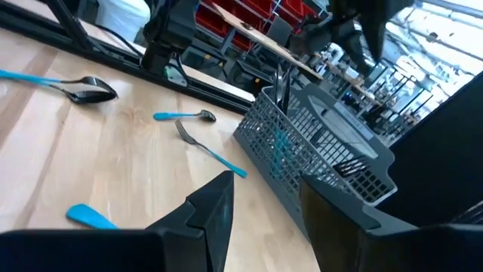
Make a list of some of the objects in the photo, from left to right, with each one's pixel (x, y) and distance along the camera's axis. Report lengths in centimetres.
- blue utensil handle: [35, 79]; 36.4 cm
- spoon with blue handle: [83, 214]; 25.9 cm
- blue utensil handle: [158, 115]; 47.2 cm
- spoon with blue handle: [183, 134]; 47.4 cm
- red plastic bin: [204, 17]; 353.9 cm
- spoon with blue handle: [206, 115]; 57.0 cm
- gray plastic basket: [318, 136]; 52.4 cm

